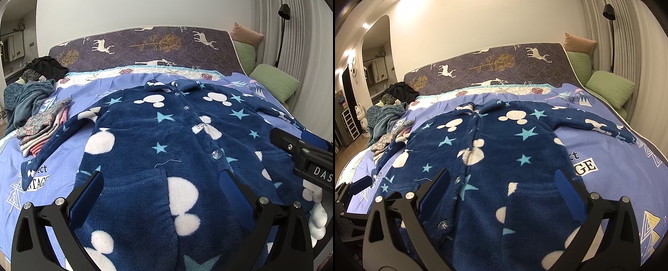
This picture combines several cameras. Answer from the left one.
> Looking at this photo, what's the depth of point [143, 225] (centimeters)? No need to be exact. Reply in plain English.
Point [143, 225] appears at a camera distance of 13 cm.
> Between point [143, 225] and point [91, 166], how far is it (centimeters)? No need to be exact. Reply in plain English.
Point [91, 166] and point [143, 225] are 12 cm apart.
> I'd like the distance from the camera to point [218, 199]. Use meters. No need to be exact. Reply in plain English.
Point [218, 199] appears at a camera distance of 0.15 m.
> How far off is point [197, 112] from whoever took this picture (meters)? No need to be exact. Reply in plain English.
Point [197, 112] has a depth from the camera of 0.33 m.
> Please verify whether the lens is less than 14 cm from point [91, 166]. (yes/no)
no
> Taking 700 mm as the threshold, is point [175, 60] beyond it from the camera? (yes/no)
yes
